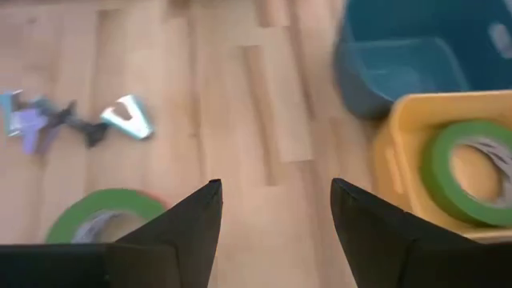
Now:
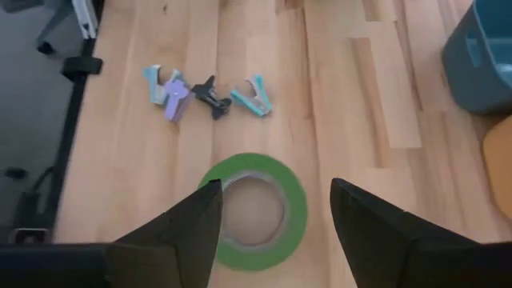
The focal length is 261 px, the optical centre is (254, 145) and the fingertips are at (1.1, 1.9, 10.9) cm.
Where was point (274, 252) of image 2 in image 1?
out of view
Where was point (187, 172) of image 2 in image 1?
[53, 210]
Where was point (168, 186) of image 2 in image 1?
[30, 227]
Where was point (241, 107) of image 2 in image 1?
[119, 131]
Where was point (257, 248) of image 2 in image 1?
out of view
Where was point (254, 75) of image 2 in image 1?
[130, 96]
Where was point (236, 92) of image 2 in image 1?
[110, 115]
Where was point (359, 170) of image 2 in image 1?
[249, 189]
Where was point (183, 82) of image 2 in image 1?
[40, 110]
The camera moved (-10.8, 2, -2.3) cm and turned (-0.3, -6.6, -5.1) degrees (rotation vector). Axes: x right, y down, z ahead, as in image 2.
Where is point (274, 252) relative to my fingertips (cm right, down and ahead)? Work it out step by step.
In image 1: out of view, so can't triangulate
Estimated depth: about 25.3 cm
Right of the camera = (x - centre x) * depth / focal length = (274 - 254) * 25.3 / 261 = 1.9 cm
Down from the camera = (y - centre y) * depth / focal length = (252 - 145) * 25.3 / 261 = 10.4 cm
Offset = (right, down, depth) - fingertips = (1.9, 10.4, 25.3) - (1.1, 1.9, 10.9) = (0.8, 8.5, 14.4) cm
Would closing now pinch that exact spot? no
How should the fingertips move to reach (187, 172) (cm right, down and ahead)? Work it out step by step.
In image 1: (53, 210)
Lens distortion: small
Corrected for the turn = (53, 210) rotated by (0.3, 6.6, 5.1) degrees = (93, 188)
Shift in x = 93 - 187 = -94 px
Pixels from centre = 93 - 254 = -161 px
Depth = (focal length * move right - pixels from centre * move ahead) / shift = (261 * (-10.8) - (-161) * (-2.3)) / (-94) = (-2818.8 - 370.3) / (-94) = -3189.1 / (-94) = 33.9 cm
Right of the camera = (x - centre x) * depth / focal length = (187 - 254) * 33.9 / 261 = -8.7 cm
Down from the camera = (y - centre y) * depth / focal length = (172 - 145) * 33.9 / 261 = 3.5 cm
Offset = (right, down, depth) - fingertips = (-8.7, 3.5, 33.9) - (1.1, 1.9, 10.9) = (-9.8, 1.6, 23.0) cm
Would closing now pinch that exact spot? no
